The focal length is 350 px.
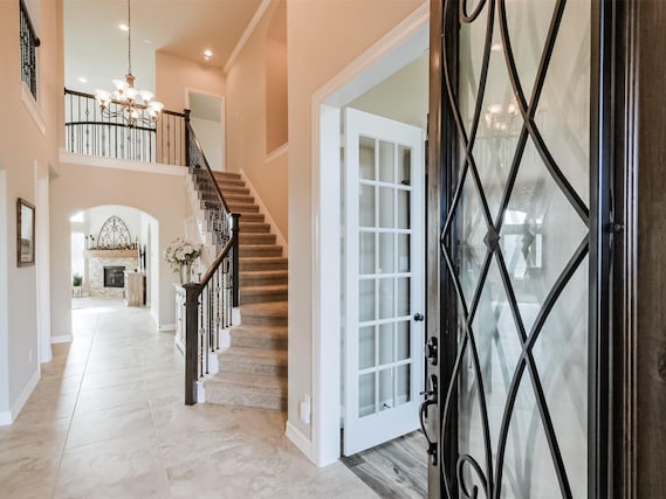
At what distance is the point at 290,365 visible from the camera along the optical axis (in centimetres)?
262

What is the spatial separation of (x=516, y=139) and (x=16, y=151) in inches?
163

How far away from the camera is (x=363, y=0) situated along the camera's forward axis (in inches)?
71.1

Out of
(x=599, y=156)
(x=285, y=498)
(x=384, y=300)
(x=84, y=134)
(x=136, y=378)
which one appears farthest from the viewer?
(x=84, y=134)

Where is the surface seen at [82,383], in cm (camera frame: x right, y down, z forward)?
(-275, 148, 366)

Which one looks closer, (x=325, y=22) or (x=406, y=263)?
(x=325, y=22)

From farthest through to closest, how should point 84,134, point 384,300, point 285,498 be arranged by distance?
point 84,134 > point 384,300 > point 285,498

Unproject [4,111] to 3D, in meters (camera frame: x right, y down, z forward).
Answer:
(-2.70, -1.13, 2.71)

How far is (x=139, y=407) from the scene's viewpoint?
313cm

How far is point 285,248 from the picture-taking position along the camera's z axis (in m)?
5.54

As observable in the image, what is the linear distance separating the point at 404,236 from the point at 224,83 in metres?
7.45

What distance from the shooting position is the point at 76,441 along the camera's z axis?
254cm

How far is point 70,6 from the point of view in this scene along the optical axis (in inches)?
232

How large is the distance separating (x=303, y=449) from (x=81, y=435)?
178 cm

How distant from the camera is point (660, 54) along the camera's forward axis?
481 mm

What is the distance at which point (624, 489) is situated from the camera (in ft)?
1.67

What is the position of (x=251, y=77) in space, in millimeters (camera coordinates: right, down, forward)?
(-1637, -3421, 6793)

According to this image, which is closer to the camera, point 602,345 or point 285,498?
point 602,345

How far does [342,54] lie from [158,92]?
697cm

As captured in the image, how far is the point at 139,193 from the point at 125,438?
4.86 m

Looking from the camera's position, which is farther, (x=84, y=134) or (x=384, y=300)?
(x=84, y=134)

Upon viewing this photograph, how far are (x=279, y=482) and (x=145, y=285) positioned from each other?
8.75m

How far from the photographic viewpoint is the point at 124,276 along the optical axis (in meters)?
10.8
